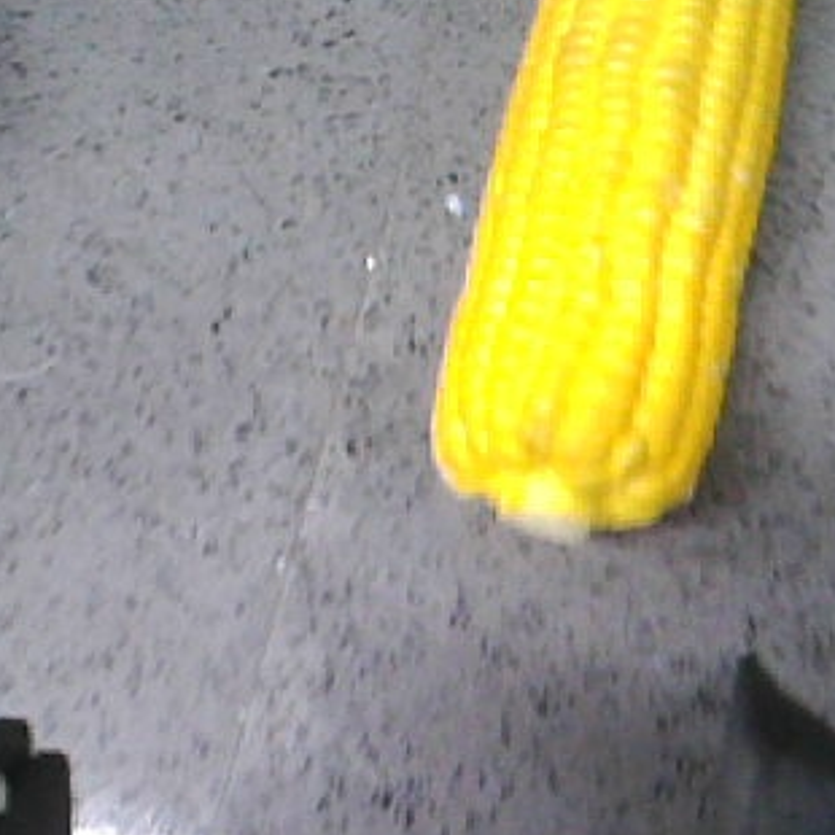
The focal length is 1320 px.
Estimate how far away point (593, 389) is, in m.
0.214
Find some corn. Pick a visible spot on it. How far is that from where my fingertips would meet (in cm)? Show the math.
Where the fingertips would meet: pixel (396, 807), depth ≈ 11.7 cm
Corn: pixel (591, 346), depth ≈ 21.6 cm
Forward = object depth - fingertip depth = 21.6 - 11.7 = 9.9 cm
Right of the fingertips ≈ 3.4 cm
Down from the fingertips ≈ -4.8 cm
Straight-line distance = √(forward² + right² + down²) = √(9.9² + 3.4² + (-4.8)²) = 11.5 cm
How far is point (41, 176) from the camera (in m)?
0.283
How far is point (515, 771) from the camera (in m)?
0.248
